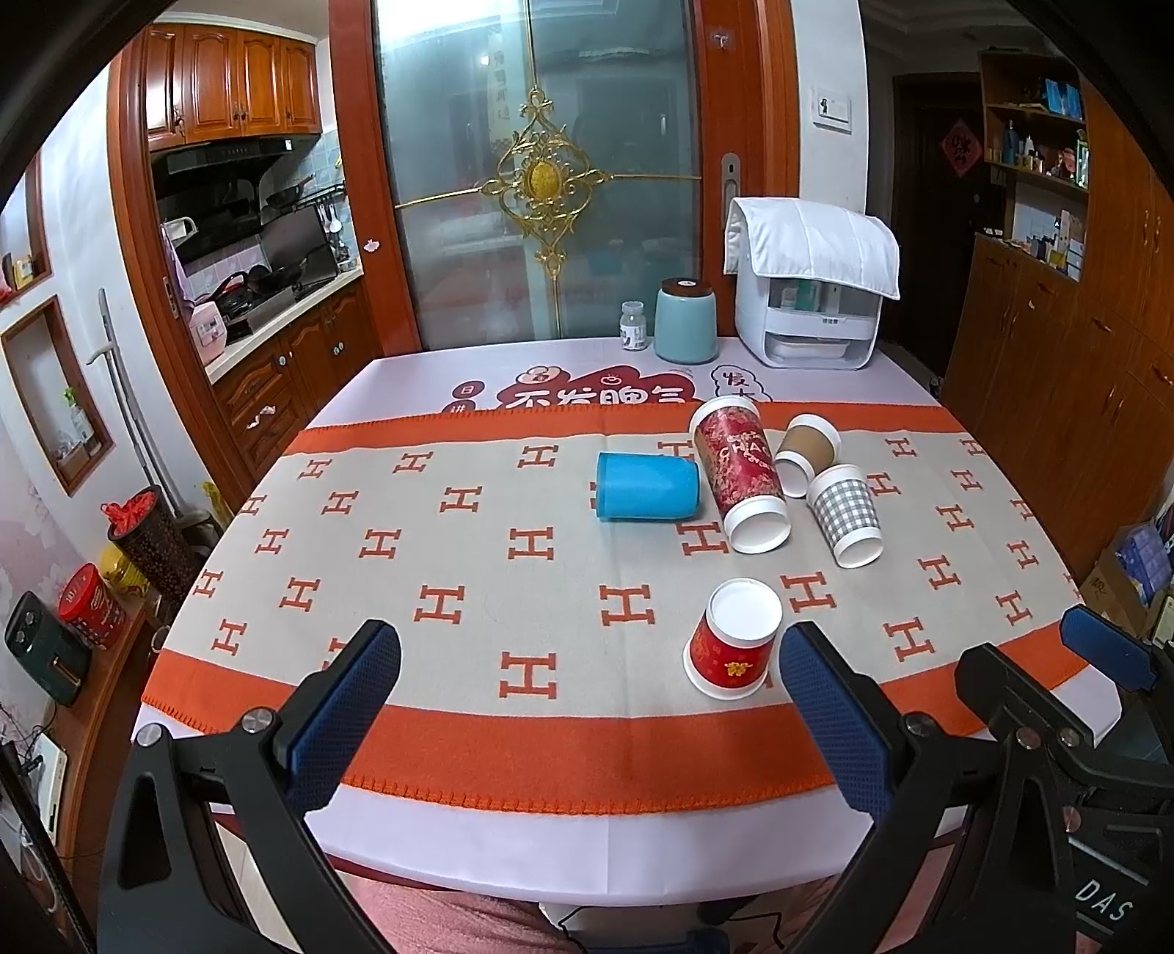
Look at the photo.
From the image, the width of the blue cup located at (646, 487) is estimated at 6.7 cm.
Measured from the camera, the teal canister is 70.9 cm away.
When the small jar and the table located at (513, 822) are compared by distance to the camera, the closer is the table.
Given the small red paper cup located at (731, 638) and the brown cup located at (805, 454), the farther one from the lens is the brown cup.
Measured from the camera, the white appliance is 66.1 cm away.
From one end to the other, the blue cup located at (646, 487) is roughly 10.3 cm.
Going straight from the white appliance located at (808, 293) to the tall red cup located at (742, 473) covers 47.3 cm.
